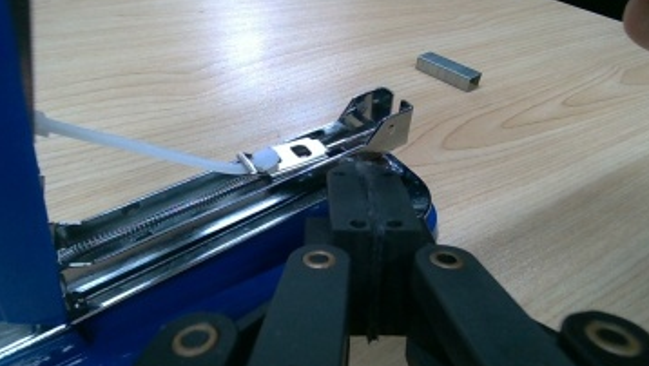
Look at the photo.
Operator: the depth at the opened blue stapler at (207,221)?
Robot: about 0.098 m
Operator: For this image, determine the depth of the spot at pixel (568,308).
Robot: about 0.116 m
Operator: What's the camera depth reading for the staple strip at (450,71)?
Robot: about 0.218 m
